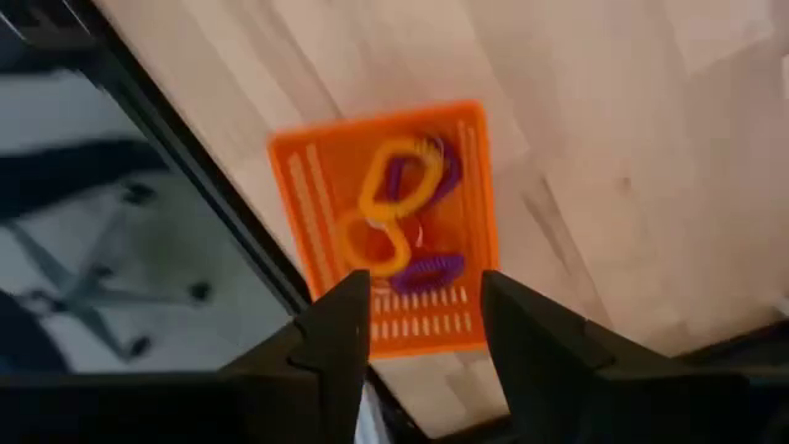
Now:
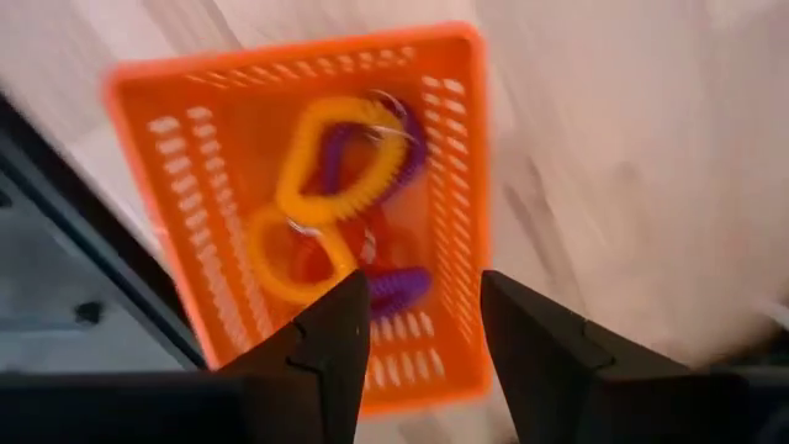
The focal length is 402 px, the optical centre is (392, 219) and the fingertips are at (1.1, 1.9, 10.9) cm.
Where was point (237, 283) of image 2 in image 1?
[331, 257]
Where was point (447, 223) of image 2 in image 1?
[473, 222]
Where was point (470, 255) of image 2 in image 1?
[486, 249]
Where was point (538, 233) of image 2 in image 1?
[550, 230]
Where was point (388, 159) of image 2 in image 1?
[432, 179]
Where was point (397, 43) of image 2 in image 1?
[433, 112]
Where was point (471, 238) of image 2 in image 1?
[486, 237]
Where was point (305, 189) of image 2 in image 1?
[376, 198]
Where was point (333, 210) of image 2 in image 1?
[395, 212]
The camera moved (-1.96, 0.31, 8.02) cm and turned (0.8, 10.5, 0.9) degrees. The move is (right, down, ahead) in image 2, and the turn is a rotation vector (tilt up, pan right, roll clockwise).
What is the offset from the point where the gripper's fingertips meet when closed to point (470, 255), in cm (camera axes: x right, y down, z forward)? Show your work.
Same point in image 1: (486, 249)
Lens distortion: small
With the camera's turn undone = (486, 249) rotated by (-0.8, -10.5, -0.9) degrees = (411, 253)
Disparity in x = 411 - 470 = -59 px
Pixels from centre = 411 - 392 = 19 px
Depth = (focal length * move right - pixels from centre * move ahead) / disparity = (402 * (-1.96) - 19 * 8.02) / (-59) = (-787.92 - 152.38) / (-59) = -940.3 / (-59) = 15.9 cm
Right of the camera = (x - centre x) * depth / focal length = (470 - 392) * 15.9 / 402 = 3.1 cm
Down from the camera = (y - centre y) * depth / focal length = (255 - 219) * 15.9 / 402 = 1.4 cm
Offset = (right, down, depth) - fingertips = (3.1, 1.4, 15.9) - (1.1, 1.9, 10.9) = (2.0, -0.5, 5.0) cm
If I closed now, would that point be between the fingertips? no
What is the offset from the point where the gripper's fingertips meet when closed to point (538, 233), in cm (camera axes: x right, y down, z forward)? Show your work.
Same point in image 1: (550, 230)
Lens distortion: small
With the camera's turn undone = (550, 230) rotated by (-0.8, -10.5, -0.9) degrees = (470, 233)
Disparity in x = 470 - 538 = -68 px
Pixels from centre = 470 - 392 = 78 px
Depth = (focal length * move right - pixels from centre * move ahead) / disparity = (402 * (-1.96) - 78 * 8.02) / (-68) = (-787.92 - 625.56) / (-68) = -1413.48 / (-68) = 20.8 cm
Right of the camera = (x - centre x) * depth / focal length = (538 - 392) * 20.8 / 402 = 7.6 cm
Down from the camera = (y - centre y) * depth / focal length = (233 - 219) * 20.8 / 402 = 0.7 cm
Offset = (right, down, depth) - fingertips = (7.6, 0.7, 20.8) - (1.1, 1.9, 10.9) = (6.5, -1.2, 9.9) cm
If I closed now, would that point be between the fingertips? no
